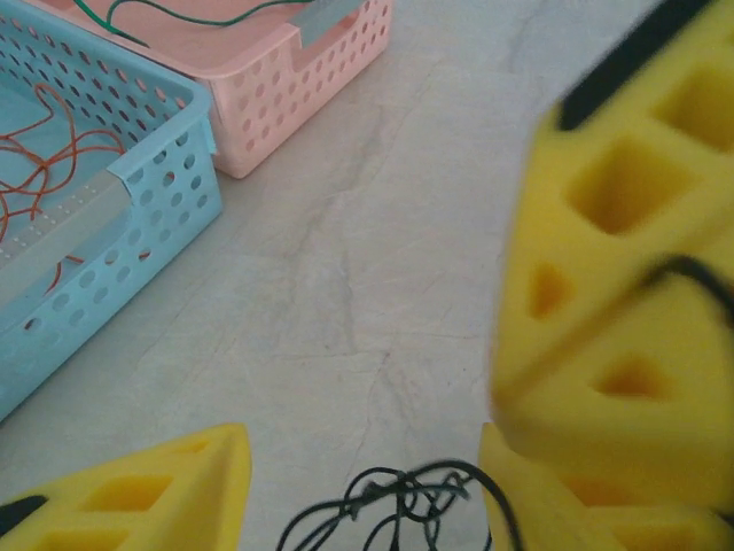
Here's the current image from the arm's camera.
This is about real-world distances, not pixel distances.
Straight-line distance, point (232, 264) to point (318, 366): 3.2in.
Comparing point (232, 264) with point (436, 515), the object at greater depth is point (232, 264).
By my estimate, point (584, 526) is 2.2in from the camera.
Measured from the camera, point (367, 412) is 8.5in away.
The photo places point (388, 316) at a depth of 9.7in.
The 3D distance between point (388, 316) and point (436, 515) comes to 3.9in.
The distance between the lens and point (318, 366) is 9.0in.
